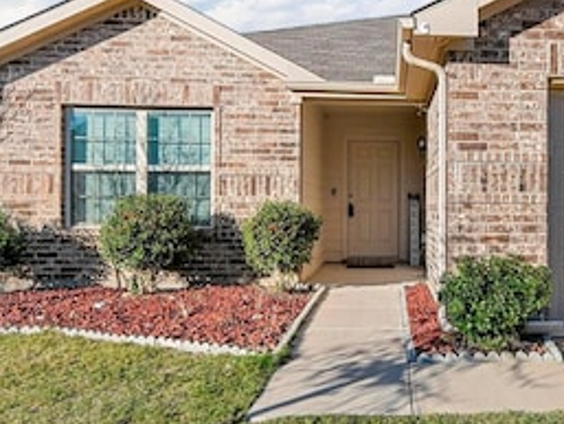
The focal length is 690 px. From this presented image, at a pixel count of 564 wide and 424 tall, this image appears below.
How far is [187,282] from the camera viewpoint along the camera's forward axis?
33.1ft

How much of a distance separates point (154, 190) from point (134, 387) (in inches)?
206

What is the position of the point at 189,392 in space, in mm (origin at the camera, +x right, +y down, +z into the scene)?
(-617, 1283, 5142)

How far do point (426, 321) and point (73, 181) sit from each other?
5706 millimetres

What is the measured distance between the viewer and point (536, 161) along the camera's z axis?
629 cm

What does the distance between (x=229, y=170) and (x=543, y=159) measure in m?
4.96

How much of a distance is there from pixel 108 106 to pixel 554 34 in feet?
20.7

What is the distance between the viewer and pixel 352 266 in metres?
13.0

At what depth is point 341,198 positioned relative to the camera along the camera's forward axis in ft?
44.5

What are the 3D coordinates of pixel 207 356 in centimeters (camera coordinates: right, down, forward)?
(-60, 124, 616)

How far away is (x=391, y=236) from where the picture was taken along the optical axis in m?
13.6

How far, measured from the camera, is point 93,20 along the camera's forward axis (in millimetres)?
10238

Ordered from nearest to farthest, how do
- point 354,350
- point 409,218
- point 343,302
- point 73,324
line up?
point 354,350
point 73,324
point 343,302
point 409,218

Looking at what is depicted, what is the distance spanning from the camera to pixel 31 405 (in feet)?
16.8

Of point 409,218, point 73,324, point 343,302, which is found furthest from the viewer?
point 409,218

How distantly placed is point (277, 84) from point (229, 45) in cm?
85

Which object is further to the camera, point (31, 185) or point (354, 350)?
point (31, 185)

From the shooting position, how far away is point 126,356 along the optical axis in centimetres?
625

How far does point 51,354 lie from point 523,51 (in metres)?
5.07

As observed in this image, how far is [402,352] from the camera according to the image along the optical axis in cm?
603

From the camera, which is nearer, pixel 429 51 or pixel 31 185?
pixel 429 51

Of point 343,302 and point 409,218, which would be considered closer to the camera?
point 343,302

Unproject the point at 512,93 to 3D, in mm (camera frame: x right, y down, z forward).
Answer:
(2217, -1144, 6328)
